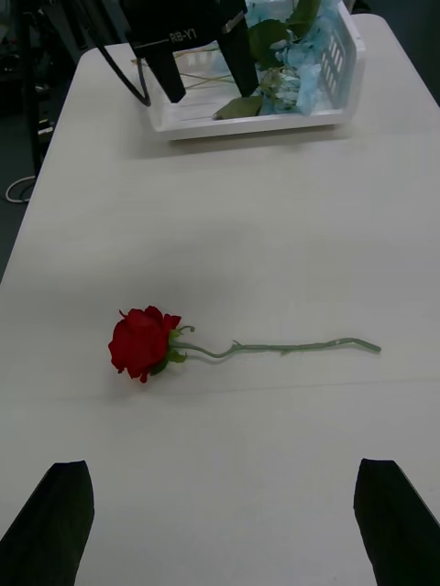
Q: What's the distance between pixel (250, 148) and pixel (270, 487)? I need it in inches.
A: 20.6
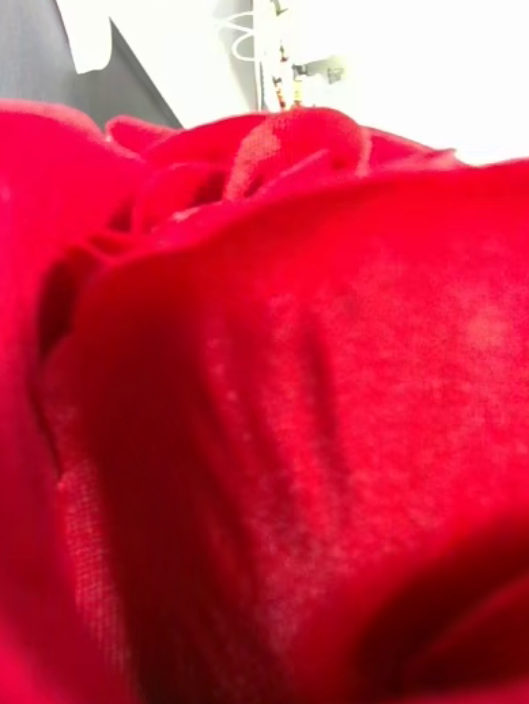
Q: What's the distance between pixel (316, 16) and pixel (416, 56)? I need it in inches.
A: 20.2
